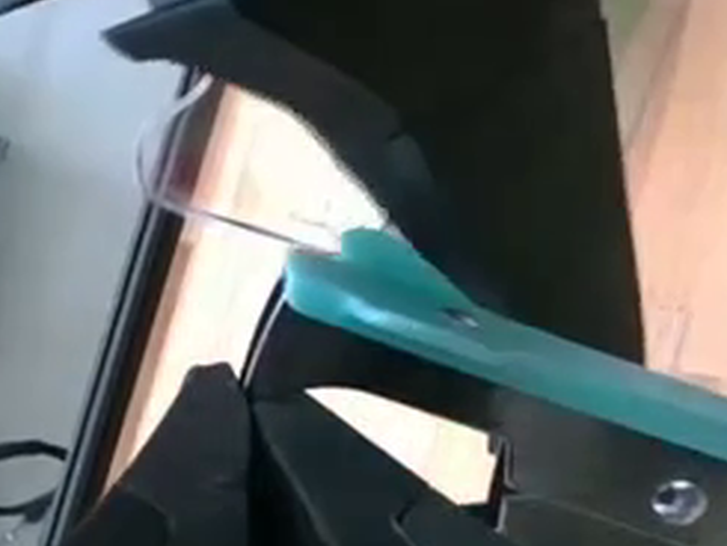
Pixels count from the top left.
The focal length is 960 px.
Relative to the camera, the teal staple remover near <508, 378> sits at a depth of 0.106 metres.
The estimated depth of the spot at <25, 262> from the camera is 2.713 metres.
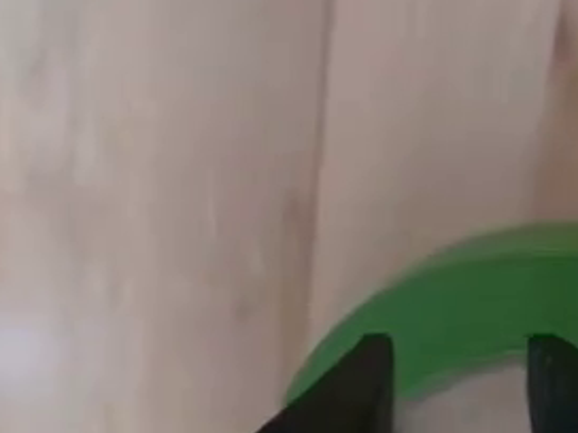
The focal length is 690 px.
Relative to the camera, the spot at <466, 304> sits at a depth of 0.122 metres.
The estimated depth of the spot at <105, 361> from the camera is 0.188 metres.
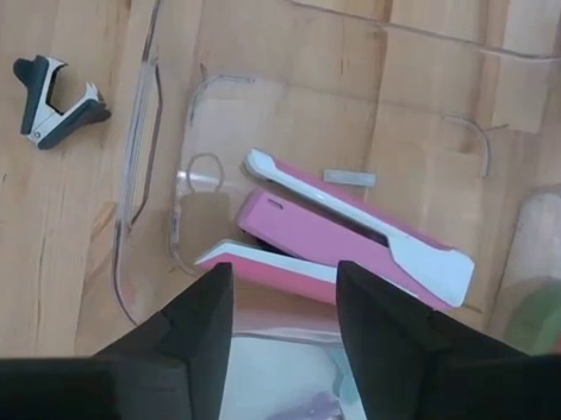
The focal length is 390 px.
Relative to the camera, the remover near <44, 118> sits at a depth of 0.232 metres.
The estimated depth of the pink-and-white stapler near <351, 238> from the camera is 0.250 metres.
